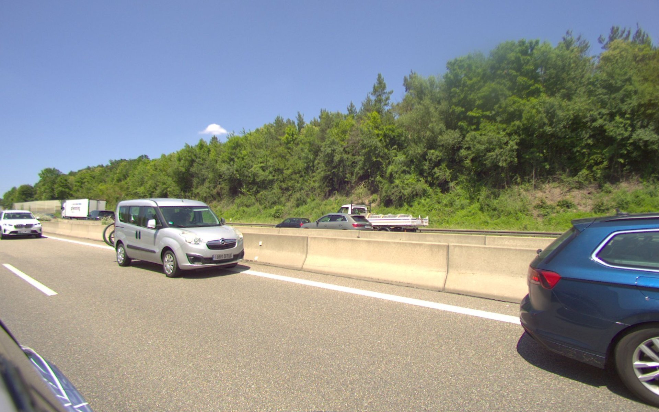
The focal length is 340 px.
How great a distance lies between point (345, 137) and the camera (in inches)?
1885

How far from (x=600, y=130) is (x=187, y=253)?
33924 millimetres

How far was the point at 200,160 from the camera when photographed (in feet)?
228

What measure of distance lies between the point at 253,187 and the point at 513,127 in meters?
38.3

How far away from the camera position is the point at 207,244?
767 cm

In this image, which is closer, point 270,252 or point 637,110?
point 270,252

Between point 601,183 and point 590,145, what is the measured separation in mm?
3233

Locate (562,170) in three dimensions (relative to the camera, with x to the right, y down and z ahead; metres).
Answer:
(21.80, -3.05, 31.38)

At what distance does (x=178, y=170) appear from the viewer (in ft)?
236

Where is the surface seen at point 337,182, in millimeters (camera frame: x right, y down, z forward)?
(1715, -2973, 46426)

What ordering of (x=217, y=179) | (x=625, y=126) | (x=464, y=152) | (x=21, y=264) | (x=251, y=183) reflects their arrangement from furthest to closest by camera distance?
1. (x=217, y=179)
2. (x=251, y=183)
3. (x=464, y=152)
4. (x=625, y=126)
5. (x=21, y=264)

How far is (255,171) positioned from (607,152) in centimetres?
4160

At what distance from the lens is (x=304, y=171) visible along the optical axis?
168 ft

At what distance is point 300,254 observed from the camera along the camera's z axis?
28.0 ft

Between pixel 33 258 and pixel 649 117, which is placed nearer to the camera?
pixel 33 258

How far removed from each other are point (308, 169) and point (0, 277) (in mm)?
45380

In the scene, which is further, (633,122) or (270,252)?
(633,122)

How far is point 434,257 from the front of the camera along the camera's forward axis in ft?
20.7

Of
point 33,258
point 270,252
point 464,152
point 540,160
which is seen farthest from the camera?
point 464,152

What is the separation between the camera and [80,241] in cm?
1912

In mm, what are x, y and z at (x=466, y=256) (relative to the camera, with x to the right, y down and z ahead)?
(2464, 882, 5947)

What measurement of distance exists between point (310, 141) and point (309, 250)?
141ft

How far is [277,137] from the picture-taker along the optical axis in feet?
202
